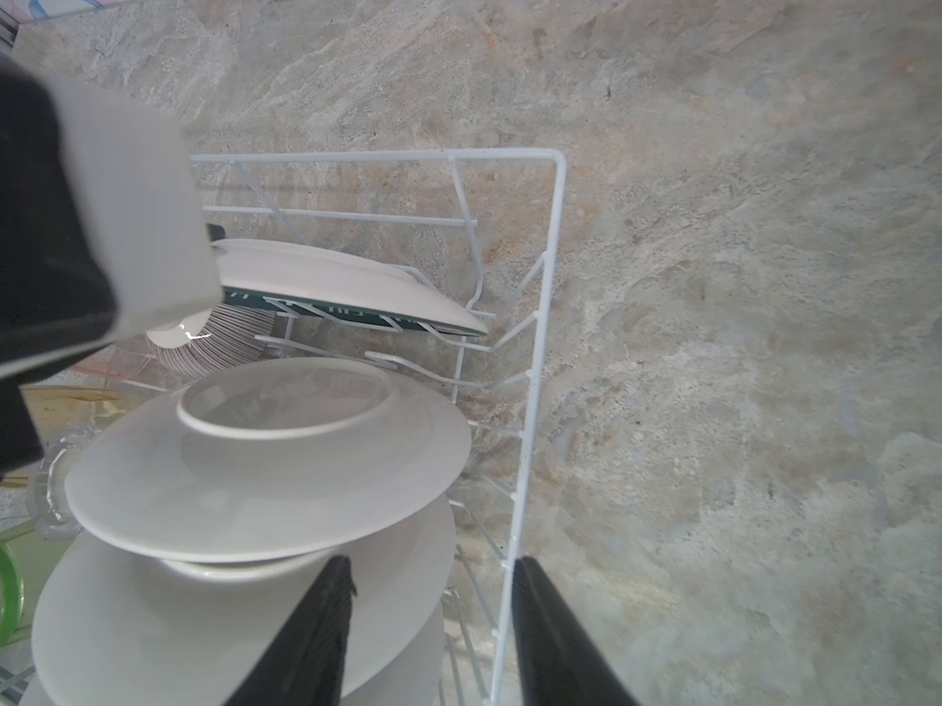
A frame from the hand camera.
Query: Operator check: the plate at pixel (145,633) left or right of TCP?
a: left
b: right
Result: a
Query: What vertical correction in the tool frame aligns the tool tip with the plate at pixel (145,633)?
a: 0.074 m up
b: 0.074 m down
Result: b
